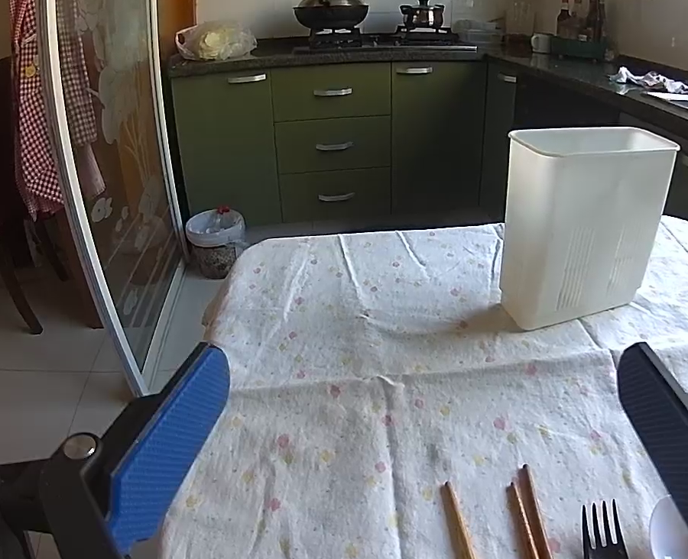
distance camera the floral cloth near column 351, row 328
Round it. Approximately 0.4 m.
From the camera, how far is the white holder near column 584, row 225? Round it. Approximately 0.3 m.
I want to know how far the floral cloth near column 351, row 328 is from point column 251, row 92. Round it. Approximately 1.6 m.
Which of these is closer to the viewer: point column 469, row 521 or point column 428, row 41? Point column 469, row 521.
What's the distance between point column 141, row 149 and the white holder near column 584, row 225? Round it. Approximately 1.5 m.
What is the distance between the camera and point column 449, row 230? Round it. Approximately 0.5 m.
